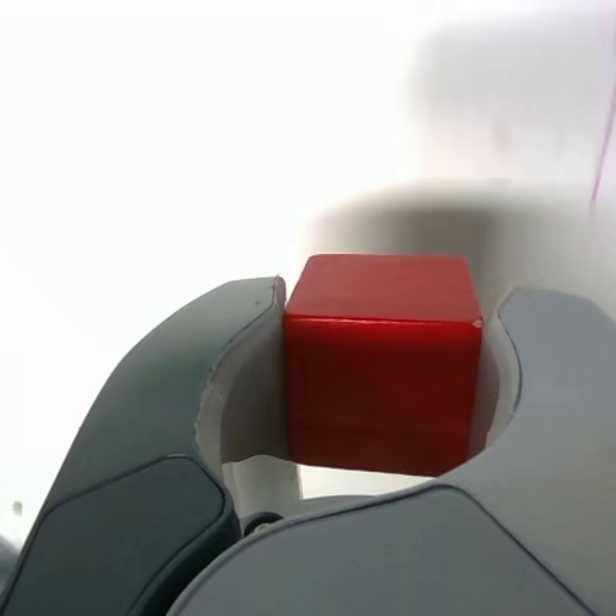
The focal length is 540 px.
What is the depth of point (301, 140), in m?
0.218
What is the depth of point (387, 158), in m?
0.215
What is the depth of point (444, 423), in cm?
11.2
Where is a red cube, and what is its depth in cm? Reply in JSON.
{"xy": [382, 329], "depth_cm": 10.6}
